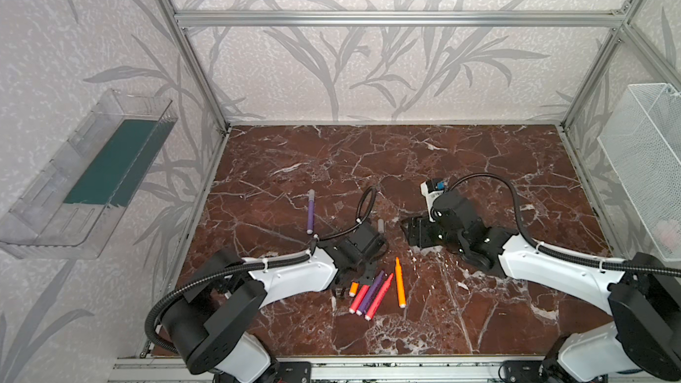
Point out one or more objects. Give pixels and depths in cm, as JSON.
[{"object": "purple highlighter pen", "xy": [310, 220], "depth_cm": 99.1}, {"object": "yellow orange highlighter pen", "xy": [399, 280], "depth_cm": 88.4}]
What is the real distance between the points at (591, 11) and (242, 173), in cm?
109.3
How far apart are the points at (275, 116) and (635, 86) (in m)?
1.035
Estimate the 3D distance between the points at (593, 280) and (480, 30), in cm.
75.4
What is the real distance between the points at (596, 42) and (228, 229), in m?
1.171
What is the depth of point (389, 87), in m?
1.173
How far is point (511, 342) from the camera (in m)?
0.808
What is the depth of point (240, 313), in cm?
44.2
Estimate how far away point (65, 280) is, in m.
0.665
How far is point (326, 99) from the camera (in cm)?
121.5
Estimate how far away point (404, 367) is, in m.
0.784
